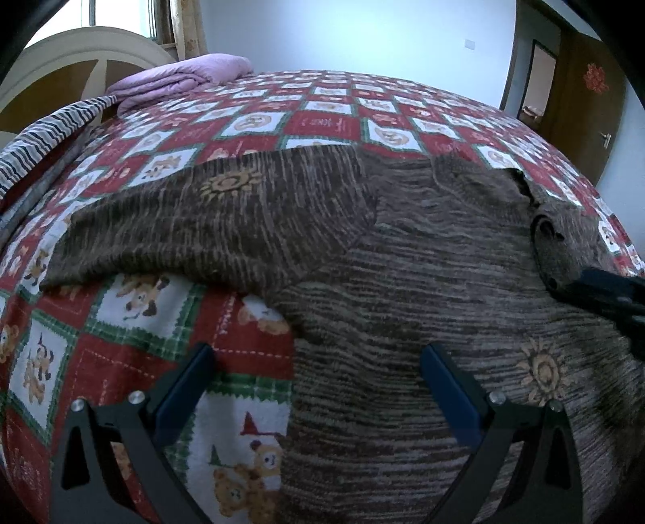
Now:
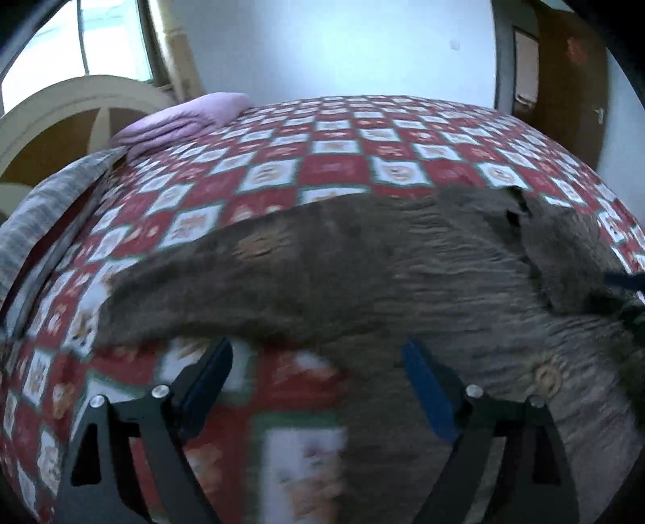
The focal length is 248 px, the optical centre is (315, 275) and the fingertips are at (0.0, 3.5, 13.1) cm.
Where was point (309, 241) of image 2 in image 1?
[282, 181]
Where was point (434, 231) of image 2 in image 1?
[426, 191]
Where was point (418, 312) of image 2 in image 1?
[401, 268]
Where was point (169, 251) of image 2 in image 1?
[135, 188]
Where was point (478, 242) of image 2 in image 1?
[474, 211]
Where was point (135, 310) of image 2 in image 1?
[87, 246]
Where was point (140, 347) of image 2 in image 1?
[84, 284]
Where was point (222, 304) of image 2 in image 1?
[174, 239]
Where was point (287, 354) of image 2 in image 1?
[235, 299]
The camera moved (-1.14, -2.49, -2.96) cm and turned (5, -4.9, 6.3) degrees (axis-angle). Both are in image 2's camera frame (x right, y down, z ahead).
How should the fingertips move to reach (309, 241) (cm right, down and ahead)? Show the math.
In image 1: (282, 181)
Lens distortion: too large to triangulate
Estimated depth ≈ 22.8 cm
Right of the camera = (x − centre x) × depth ÷ focal length = (309 − 315) × 22.8 ÷ 248 = -0.6 cm
Down from the camera = (y − centre y) × depth ÷ focal length = (241 − 275) × 22.8 ÷ 248 = -3.1 cm
Offset = (right, down, depth) − fingertips = (-0.6, -3.1, 22.8) − (0.0, 3.5, 13.1) = (-0.6, -6.6, 9.7) cm
If I closed now, would that point be between the fingertips? no
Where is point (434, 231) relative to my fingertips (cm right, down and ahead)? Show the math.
In image 1: (426, 191)
Lens distortion: too large to triangulate
Estimated depth ≈ 22.4 cm
Right of the camera ≈ 11.9 cm
Down from the camera ≈ -4.4 cm
Offset = (right, down, depth) − fingertips = (11.9, -4.4, 22.4) − (0.0, 3.5, 13.1) = (11.9, -7.9, 9.3) cm
If I closed now, would that point be between the fingertips? no
